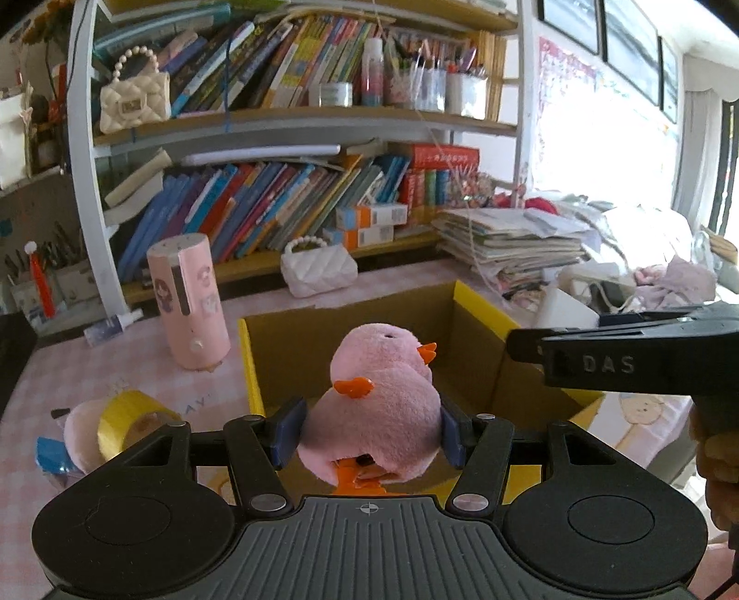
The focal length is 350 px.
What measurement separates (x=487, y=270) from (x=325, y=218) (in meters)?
0.348

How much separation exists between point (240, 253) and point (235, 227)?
0.057 meters

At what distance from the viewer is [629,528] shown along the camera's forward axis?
4.2 cm

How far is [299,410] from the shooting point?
117mm

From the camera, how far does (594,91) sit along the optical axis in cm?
116.4

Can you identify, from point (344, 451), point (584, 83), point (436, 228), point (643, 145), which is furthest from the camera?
point (643, 145)

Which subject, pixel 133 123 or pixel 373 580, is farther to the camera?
pixel 133 123

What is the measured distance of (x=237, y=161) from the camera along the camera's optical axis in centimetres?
57.1

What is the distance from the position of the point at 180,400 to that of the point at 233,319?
0.198m

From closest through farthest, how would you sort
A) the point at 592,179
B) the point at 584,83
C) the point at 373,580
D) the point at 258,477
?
the point at 373,580 < the point at 258,477 < the point at 584,83 < the point at 592,179

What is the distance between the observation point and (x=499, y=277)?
646 millimetres

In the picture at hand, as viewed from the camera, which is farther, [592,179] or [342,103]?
[592,179]

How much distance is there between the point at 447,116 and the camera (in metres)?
0.630

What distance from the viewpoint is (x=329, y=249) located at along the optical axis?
2.090 ft

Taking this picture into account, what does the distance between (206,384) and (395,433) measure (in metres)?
0.367

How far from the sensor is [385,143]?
31.23 inches

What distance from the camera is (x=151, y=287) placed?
1.784ft

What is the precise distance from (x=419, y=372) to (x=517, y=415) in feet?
0.816

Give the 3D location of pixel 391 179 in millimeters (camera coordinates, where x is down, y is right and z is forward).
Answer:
(-320, 46, 744)

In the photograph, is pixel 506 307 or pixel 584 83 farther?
pixel 584 83

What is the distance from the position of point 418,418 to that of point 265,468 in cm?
5.5

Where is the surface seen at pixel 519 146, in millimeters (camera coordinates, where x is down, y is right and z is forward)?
(-443, 378, 748)

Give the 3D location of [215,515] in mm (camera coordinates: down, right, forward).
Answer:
(37, -30, 53)
